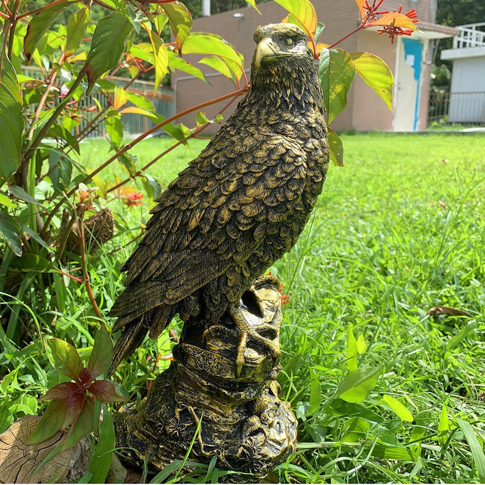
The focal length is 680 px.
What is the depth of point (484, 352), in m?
1.039
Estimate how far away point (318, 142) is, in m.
0.743
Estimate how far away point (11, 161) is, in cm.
68.1
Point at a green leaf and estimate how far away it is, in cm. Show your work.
Pixel: (107, 46)
Edges: (86, 93), (122, 15)
Span in the image = √((122 - 86)² + (93 - 15)²) = 86 px
Real span ≈ 9.2 cm
Distance = focal length × real span / span in the image = 680 × 9.2 / 86 = 72.7 cm
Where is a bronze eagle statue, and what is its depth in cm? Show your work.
Pixel: (232, 198)
Edges: (111, 373), (312, 55)
Span in the image = √((312 - 111)² + (373 - 55)²) = 376 px
Real span ≈ 41.2 cm
Distance = focal length × real span / span in the image = 680 × 41.2 / 376 = 74.5 cm
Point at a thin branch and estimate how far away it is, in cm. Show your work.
Pixel: (137, 141)
Edges: (41, 234), (248, 86)
Span in the image = √((248 - 41)² + (234 - 86)²) = 254 px
Real span ≈ 32.7 cm
Distance = focal length × real span / span in the image = 680 × 32.7 / 254 = 87.5 cm
